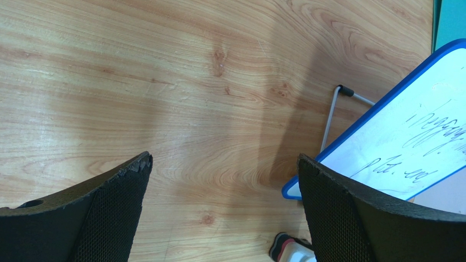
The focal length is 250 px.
**Question:** Distance from the end of the fingers to the board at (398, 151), please. (Unit: inches)
**Answer:** 9.2 inches.

